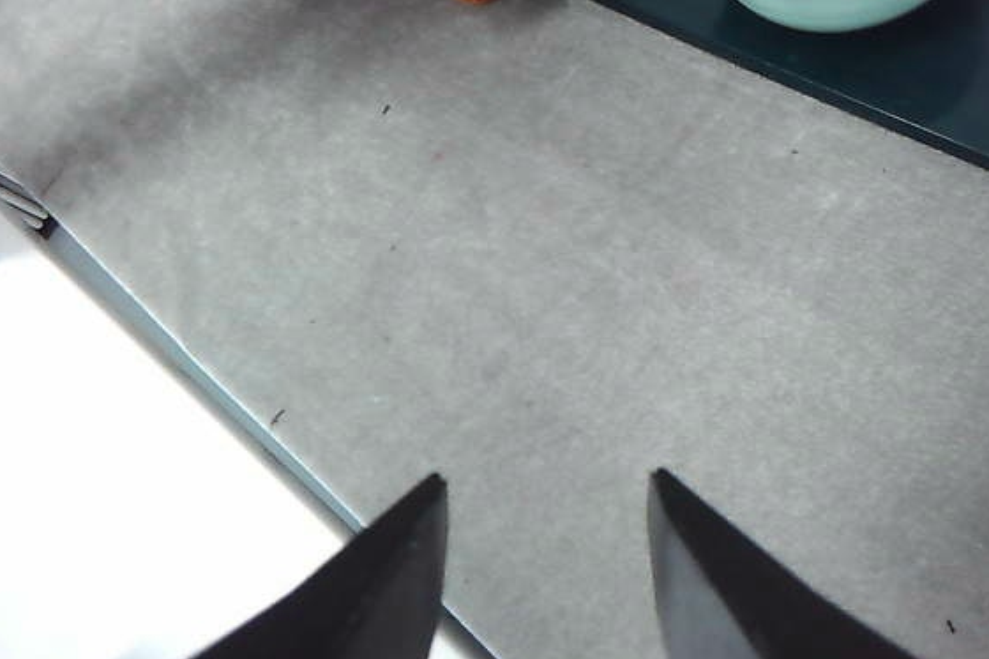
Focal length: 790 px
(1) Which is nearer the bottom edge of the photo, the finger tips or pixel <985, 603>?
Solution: Pixel <985, 603>.
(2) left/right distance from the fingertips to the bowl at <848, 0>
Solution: Right: 10.7 centimetres.
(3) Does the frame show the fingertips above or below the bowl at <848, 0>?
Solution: Below.
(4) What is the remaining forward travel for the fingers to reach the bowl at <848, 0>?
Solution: 19.7 centimetres.
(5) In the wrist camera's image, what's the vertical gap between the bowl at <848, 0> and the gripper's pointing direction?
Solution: Up: 7.1 centimetres.
